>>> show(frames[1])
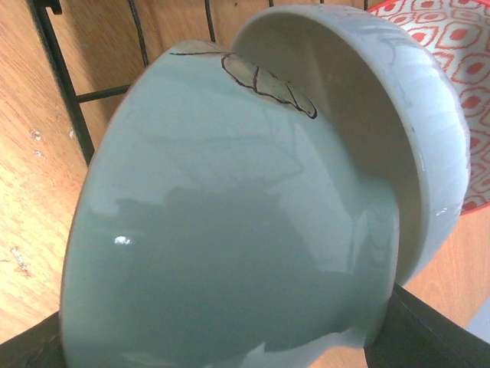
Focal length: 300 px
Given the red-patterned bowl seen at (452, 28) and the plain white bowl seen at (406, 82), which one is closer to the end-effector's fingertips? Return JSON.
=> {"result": "plain white bowl"}
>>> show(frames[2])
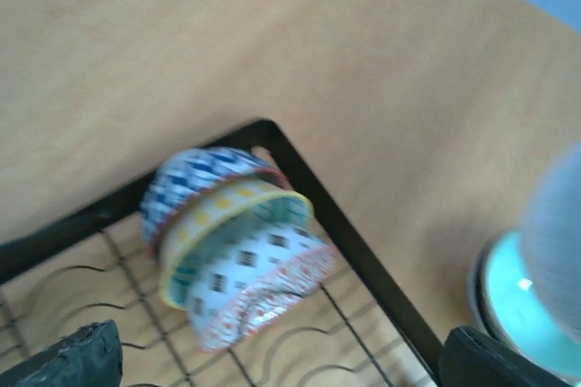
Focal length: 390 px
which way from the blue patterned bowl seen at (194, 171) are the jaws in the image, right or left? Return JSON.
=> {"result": "right"}
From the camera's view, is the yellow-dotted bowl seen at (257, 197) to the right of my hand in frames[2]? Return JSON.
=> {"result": false}
